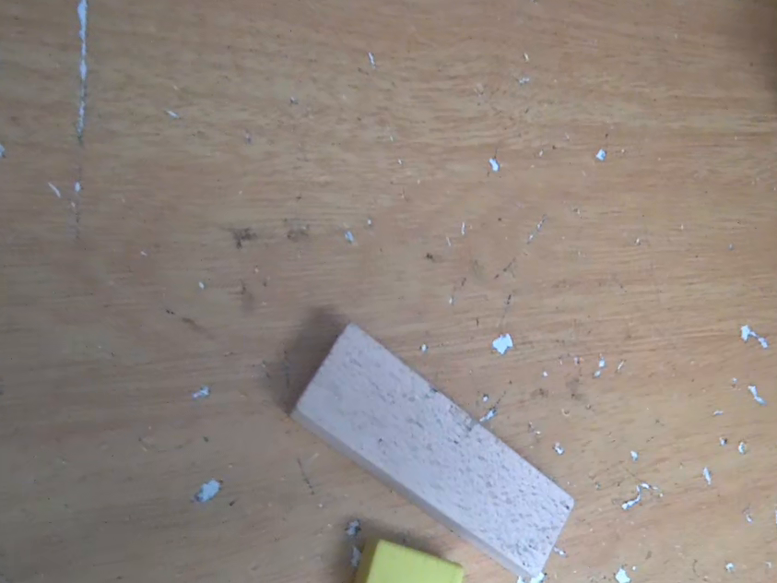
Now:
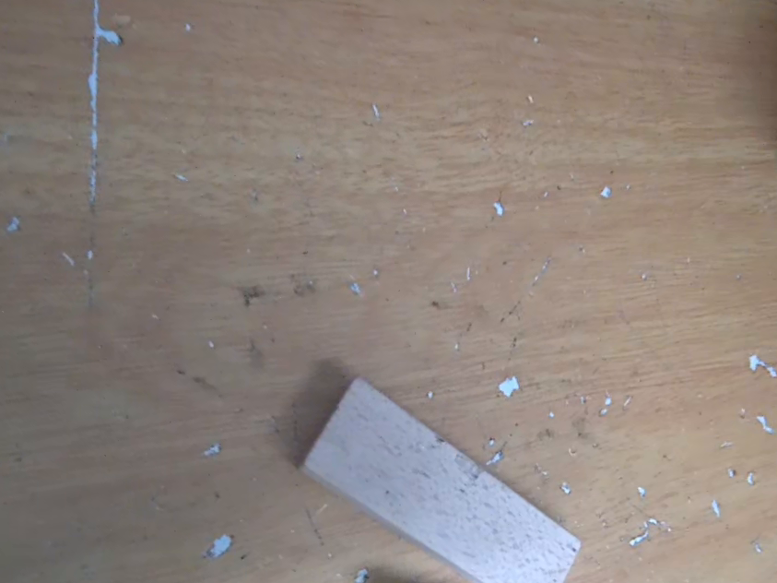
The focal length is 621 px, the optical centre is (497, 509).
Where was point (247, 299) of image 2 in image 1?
[239, 241]
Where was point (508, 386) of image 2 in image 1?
[502, 343]
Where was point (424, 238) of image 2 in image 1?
[419, 190]
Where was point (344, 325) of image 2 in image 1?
[337, 273]
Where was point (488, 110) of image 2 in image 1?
[484, 65]
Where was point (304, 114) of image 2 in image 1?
[299, 58]
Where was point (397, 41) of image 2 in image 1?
out of view
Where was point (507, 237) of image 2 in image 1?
[502, 194]
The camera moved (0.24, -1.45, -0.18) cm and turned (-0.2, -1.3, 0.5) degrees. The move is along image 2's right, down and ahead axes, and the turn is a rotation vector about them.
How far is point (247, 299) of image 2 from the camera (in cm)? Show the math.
Same point in image 1: (239, 241)
Lens distortion: small, but non-square pixels can throw off triangulation
Estimated depth: about 17.8 cm
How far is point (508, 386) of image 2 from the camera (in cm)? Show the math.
Same point in image 1: (502, 343)
Lens distortion: small, but non-square pixels can throw off triangulation
Estimated depth: about 21.5 cm
